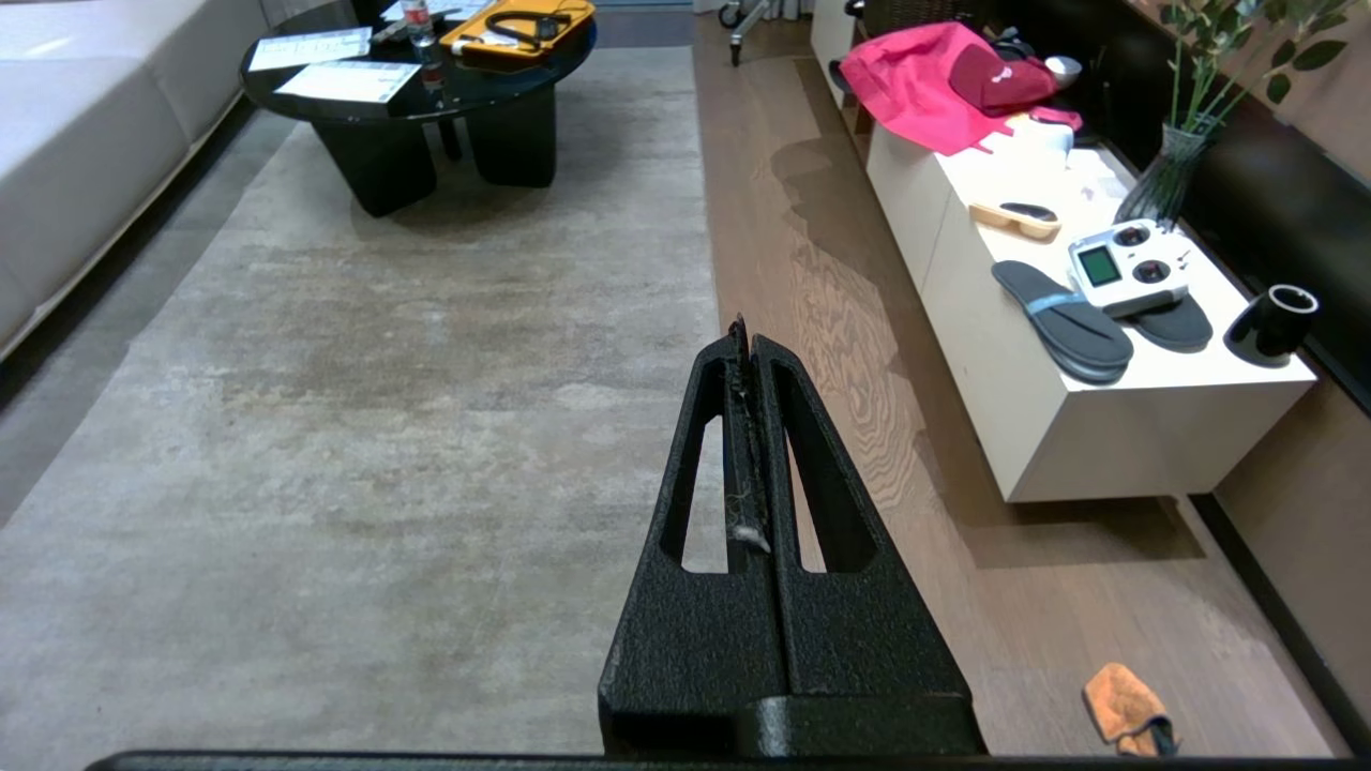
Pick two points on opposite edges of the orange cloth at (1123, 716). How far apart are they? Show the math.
True size ≈ 10.3 cm
Edges: (1097, 729), (1160, 699)
Size in the image = √((1160 - 1097)² + (729 - 699)²) = 70 px
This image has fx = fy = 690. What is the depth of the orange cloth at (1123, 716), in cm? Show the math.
Depth = focal length · true size / size in the image = 690 · 10.3 / 70 = 101.5 cm
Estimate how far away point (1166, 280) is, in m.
1.055
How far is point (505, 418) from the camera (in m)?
1.516
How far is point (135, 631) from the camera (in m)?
1.202
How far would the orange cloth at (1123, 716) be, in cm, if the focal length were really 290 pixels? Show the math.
Depth = focal length · true size / size in the image = 290 · 10.3 / 70 = 42.7 cm
